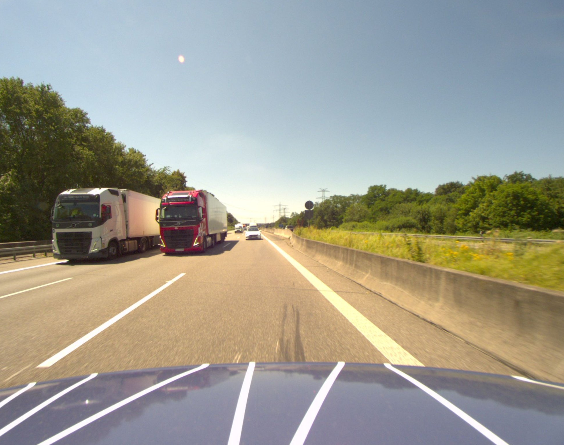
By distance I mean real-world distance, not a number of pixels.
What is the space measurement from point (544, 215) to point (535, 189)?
371 inches

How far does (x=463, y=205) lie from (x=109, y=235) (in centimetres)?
5851

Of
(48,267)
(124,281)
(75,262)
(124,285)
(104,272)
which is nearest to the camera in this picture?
(124,285)

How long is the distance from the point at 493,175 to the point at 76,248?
6046cm

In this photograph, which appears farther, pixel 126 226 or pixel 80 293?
pixel 126 226

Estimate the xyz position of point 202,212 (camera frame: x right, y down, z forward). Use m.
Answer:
(-4.81, -0.59, 15.10)

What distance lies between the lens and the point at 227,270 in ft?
32.5

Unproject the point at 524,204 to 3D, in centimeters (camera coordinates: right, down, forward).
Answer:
(3465, -255, 4291)

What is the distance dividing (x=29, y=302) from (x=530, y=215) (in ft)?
181

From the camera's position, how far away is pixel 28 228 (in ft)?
61.0

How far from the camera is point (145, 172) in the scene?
35.9 metres

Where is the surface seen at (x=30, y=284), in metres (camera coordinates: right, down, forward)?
(-8.22, 2.03, 7.56)

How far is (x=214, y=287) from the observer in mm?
6991

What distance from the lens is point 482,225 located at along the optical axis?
46703 millimetres

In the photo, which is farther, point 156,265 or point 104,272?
point 156,265

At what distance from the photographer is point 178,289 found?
688 cm

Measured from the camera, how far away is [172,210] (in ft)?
52.4

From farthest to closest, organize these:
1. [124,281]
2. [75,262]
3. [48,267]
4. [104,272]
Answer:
[75,262]
[48,267]
[104,272]
[124,281]

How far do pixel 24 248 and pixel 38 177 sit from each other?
42.0 ft

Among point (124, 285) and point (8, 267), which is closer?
point (124, 285)

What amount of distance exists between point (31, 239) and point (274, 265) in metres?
21.4

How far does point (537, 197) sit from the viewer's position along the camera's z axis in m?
43.0

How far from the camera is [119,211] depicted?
1372 cm
